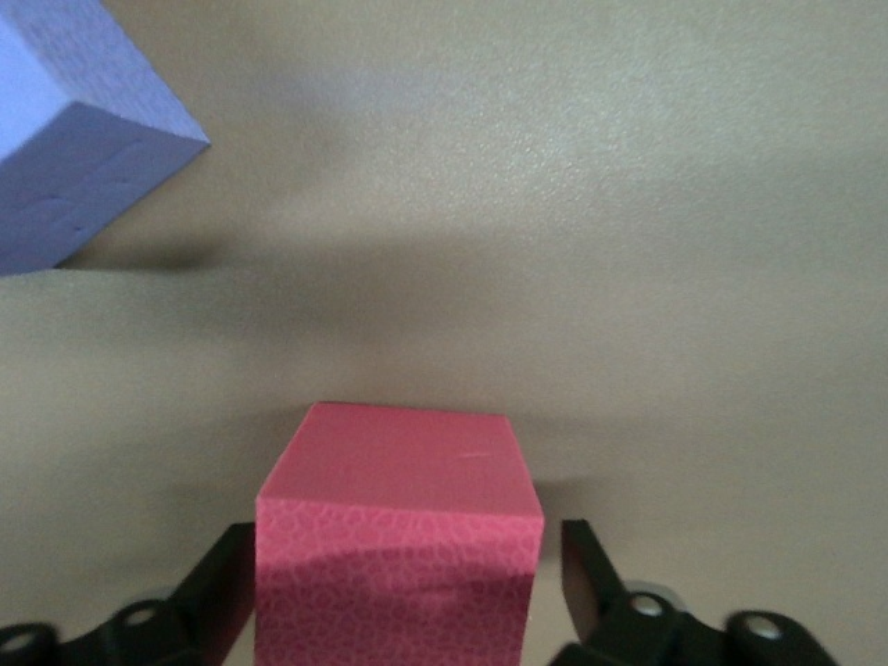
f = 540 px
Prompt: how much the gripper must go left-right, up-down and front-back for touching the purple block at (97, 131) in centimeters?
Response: It's 6 cm left, 11 cm up and 5 cm back.

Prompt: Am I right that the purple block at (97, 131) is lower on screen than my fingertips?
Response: No.

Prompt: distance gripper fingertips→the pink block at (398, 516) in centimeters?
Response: It measures 6 cm.

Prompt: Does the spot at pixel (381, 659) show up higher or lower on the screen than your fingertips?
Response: The spot at pixel (381, 659) is lower in the picture.

